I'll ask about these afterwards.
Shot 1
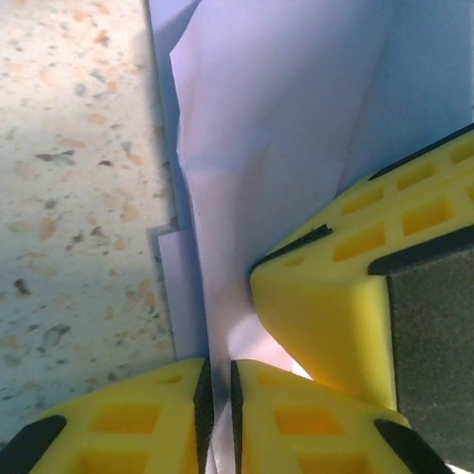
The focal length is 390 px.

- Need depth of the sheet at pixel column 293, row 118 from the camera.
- 9.3 cm
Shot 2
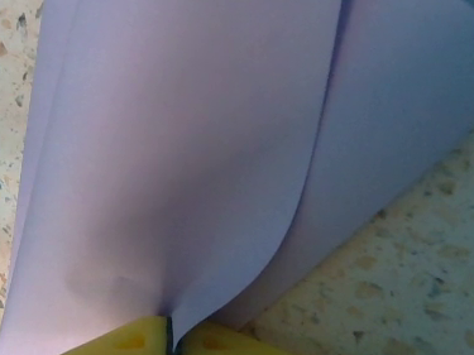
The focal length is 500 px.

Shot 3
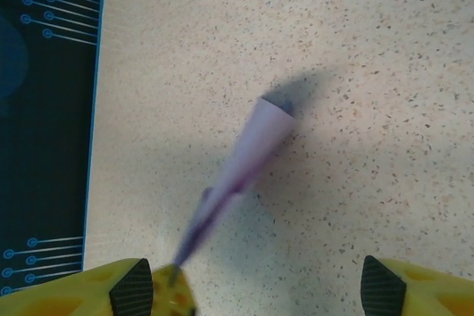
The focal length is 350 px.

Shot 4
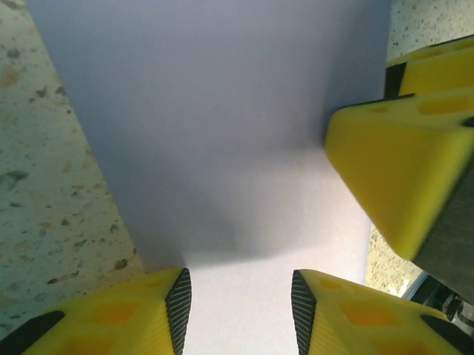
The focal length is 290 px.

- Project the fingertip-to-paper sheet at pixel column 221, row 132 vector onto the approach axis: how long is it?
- 1.5 cm
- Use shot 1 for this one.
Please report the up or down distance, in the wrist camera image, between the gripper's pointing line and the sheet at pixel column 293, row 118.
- 5.6 cm up
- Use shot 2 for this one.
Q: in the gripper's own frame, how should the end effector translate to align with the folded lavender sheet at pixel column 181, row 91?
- 0.0 cm right and 4.8 cm up
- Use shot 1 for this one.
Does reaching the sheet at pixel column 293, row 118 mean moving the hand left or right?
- Right
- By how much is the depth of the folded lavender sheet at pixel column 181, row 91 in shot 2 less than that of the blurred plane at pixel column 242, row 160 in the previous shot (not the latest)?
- 23.0 cm
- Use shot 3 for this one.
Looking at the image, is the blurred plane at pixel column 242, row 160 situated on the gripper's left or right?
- Left
